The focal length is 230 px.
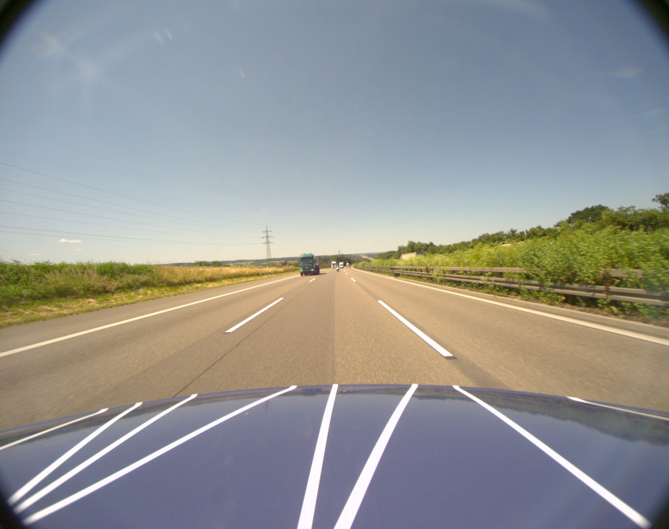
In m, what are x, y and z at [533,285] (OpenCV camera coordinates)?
(6.53, 0.59, 7.78)

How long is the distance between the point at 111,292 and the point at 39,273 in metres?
3.21

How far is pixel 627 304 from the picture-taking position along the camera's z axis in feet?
17.3

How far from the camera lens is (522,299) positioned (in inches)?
313

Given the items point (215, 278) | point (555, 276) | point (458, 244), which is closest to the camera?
point (555, 276)

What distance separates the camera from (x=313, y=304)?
10.1 metres

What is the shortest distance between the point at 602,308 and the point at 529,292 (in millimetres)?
2200

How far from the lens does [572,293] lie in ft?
21.4

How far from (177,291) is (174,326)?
46.4 ft

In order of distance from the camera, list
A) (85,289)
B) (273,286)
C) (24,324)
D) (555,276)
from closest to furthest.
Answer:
(555,276) < (24,324) < (85,289) < (273,286)

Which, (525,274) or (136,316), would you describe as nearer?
(525,274)

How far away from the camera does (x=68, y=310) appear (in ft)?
36.3

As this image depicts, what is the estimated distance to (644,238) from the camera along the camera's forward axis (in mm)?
5199

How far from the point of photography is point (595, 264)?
19.4ft

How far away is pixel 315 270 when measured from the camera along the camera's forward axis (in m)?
39.3

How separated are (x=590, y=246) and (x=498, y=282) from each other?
10.1ft

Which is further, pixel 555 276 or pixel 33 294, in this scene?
pixel 33 294

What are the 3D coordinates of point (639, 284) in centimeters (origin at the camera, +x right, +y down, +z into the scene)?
(674, 38, 522)

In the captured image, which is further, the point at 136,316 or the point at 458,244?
the point at 458,244

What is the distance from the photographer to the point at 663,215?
23.4 meters

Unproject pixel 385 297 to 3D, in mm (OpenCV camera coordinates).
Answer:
(2412, 1471, 11308)

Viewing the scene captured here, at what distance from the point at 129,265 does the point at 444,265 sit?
912 inches

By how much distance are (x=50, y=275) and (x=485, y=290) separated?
916 inches
